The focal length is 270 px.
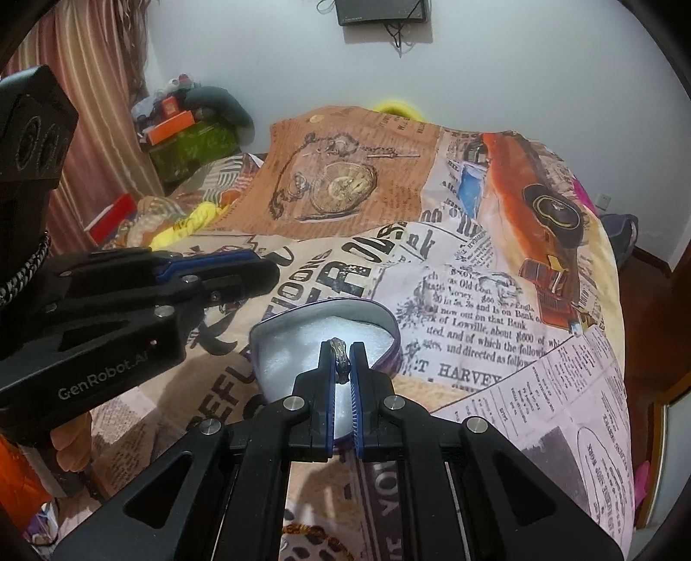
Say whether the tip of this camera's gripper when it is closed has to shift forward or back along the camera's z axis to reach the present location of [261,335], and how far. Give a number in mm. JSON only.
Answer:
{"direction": "forward", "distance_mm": 49}

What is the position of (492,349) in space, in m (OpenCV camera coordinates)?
(0.117, 0.048, 0.171)

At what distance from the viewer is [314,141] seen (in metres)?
0.503

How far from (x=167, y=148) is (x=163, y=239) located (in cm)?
112.7

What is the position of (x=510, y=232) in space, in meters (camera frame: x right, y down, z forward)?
(0.290, -0.087, 0.371)

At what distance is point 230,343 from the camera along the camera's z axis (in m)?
0.204

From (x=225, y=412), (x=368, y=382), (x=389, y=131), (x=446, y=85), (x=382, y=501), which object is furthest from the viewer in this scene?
(x=446, y=85)

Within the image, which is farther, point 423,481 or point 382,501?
point 382,501

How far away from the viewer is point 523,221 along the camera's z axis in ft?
1.262

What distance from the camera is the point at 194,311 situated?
8.6cm

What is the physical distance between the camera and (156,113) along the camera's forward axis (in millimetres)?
1050

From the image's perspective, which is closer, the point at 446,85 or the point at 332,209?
the point at 332,209

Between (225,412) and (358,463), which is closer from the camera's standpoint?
(358,463)

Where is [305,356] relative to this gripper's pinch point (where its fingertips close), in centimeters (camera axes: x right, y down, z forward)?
(-2.2, 1.0, 4.1)

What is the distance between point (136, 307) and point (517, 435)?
0.213 meters

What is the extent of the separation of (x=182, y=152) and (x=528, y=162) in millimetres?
1576

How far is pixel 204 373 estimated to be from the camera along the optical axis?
180 millimetres

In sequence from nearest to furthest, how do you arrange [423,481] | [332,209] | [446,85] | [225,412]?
[423,481] → [225,412] → [332,209] → [446,85]

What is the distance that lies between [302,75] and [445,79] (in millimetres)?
729

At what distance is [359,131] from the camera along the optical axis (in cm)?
50.8

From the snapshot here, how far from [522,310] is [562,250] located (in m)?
0.303

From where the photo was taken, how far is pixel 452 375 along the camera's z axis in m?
0.166

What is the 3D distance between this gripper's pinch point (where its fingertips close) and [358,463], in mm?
73

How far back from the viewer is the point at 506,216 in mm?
389

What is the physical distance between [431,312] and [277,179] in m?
0.448

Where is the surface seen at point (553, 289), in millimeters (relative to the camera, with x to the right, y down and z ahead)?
(328, 6, 305)

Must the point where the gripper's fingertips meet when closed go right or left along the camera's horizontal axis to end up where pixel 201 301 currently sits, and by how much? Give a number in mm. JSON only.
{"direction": "left", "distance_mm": 54}
